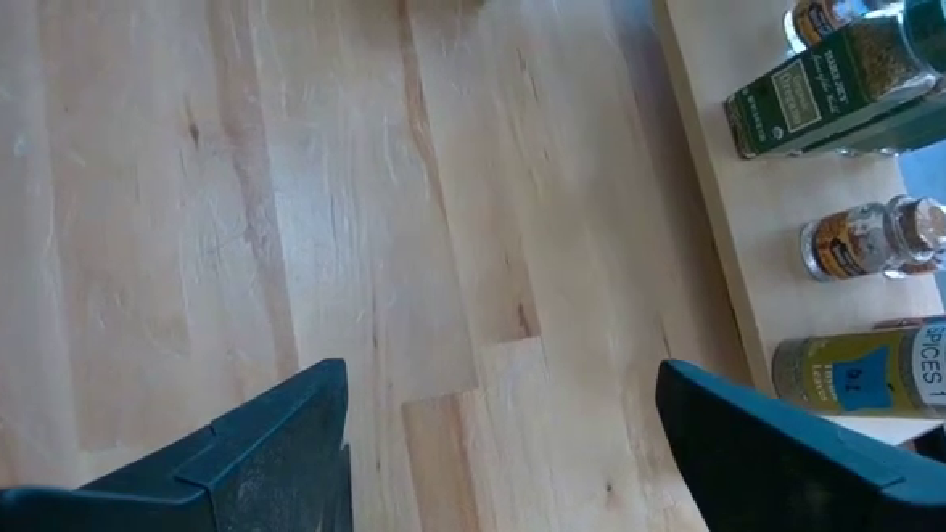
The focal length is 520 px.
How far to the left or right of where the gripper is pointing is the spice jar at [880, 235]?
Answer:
22.6 centimetres to the right
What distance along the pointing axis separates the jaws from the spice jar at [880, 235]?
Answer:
18.4 centimetres
